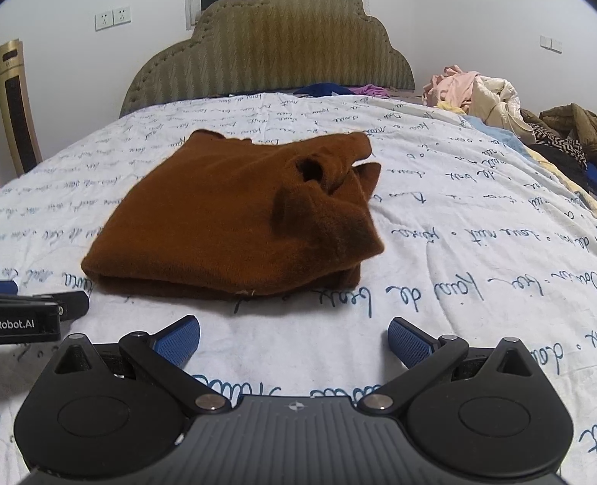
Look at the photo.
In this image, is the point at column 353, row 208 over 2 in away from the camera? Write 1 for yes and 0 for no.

1

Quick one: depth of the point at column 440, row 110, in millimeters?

I'd say 615 mm.

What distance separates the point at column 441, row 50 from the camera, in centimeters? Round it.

168 cm from the camera.

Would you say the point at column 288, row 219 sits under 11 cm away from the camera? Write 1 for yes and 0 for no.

0

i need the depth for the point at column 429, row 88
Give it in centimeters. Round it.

108 cm from the camera.

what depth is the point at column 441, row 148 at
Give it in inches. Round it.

Approximately 16 in.

